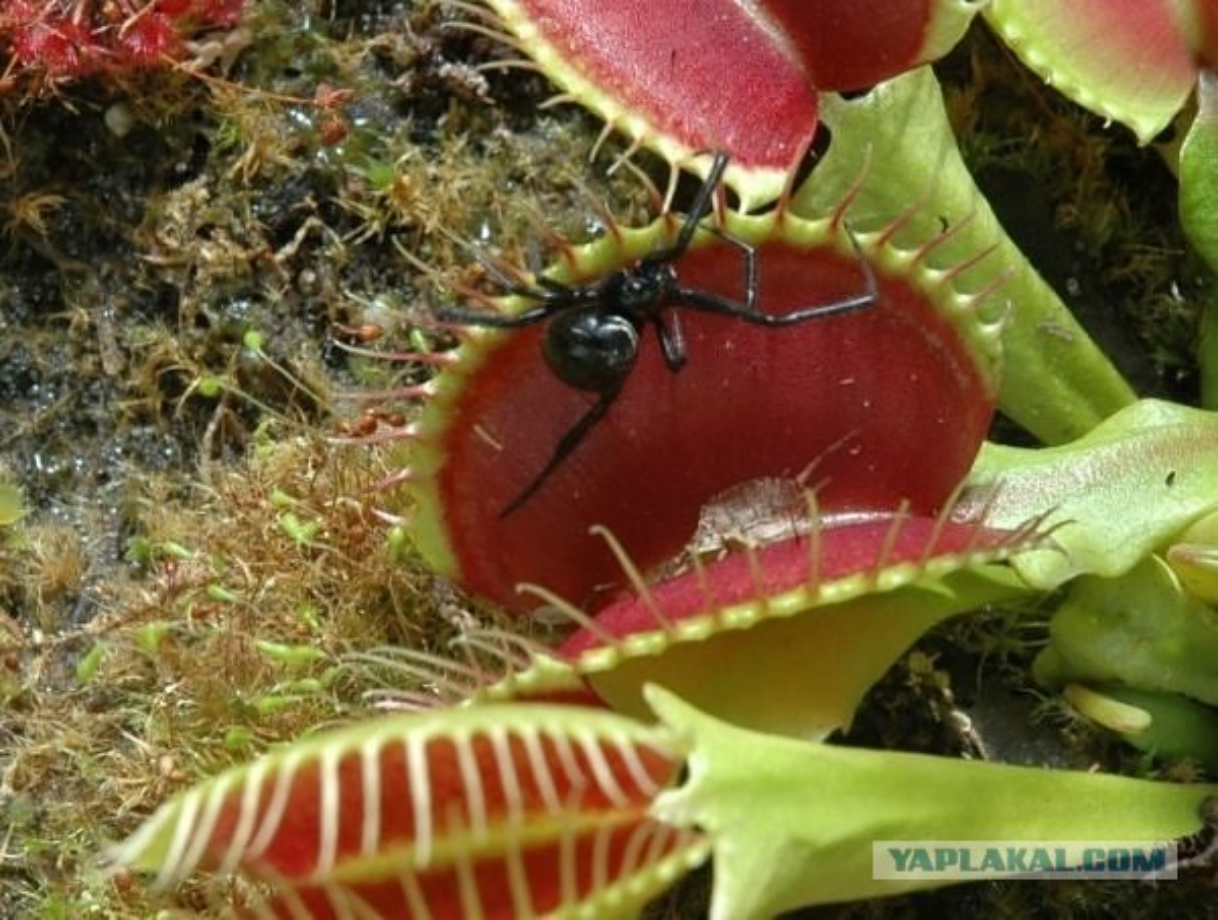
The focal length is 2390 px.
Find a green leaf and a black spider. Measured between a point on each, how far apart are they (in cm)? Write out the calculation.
Green leaf: at (951, 198), depth ≈ 11.8 cm
Black spider: at (624, 315), depth ≈ 10.4 cm
Difference across the image ≈ 1.8 cm
Depth difference = 11.8 - 10.4 = 1.4 cm
Total distance = sqrt(difference across the image^2 + depth difference^2) = sqrt(1.8^2 + 1.4^2) = 2.3 cm
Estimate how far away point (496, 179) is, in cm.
12.8
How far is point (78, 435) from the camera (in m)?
0.130
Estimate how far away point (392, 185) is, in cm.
12.7
